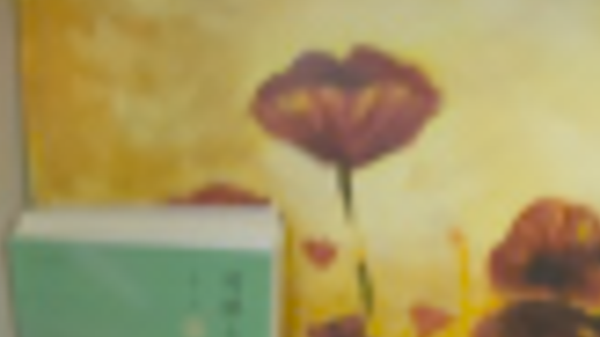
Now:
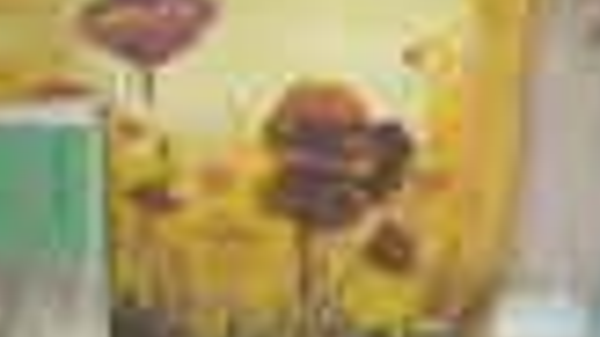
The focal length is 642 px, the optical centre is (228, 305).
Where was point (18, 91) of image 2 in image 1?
[168, 194]
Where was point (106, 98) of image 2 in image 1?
[289, 210]
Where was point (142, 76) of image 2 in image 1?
[340, 184]
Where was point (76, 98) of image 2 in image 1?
[250, 209]
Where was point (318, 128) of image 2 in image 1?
[556, 257]
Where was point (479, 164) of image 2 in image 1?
out of view
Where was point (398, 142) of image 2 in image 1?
out of view
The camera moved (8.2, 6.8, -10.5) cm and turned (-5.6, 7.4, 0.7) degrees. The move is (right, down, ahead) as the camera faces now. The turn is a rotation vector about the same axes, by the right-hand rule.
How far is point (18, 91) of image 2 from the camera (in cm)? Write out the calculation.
In image 1: (168, 194)
Lens distortion: too large to triangulate
Depth by eye ≈ 48.5 cm
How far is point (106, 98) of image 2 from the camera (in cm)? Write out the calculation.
In image 1: (289, 210)
Lens distortion: too large to triangulate
Depth by eye ≈ 48.1 cm
